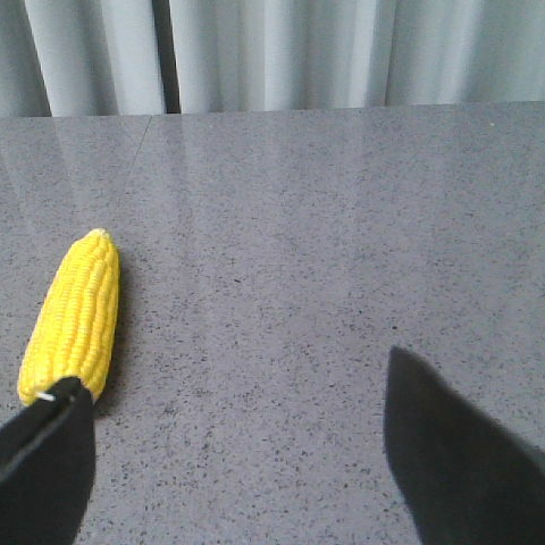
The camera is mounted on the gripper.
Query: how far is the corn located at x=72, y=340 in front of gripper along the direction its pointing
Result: 20.0cm in the pointing direction.
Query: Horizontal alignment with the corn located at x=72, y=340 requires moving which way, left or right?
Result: The corn located at x=72, y=340? left.
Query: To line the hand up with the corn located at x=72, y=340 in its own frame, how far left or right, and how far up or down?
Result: Move the gripper 10.0cm to the left and 9.3cm down.
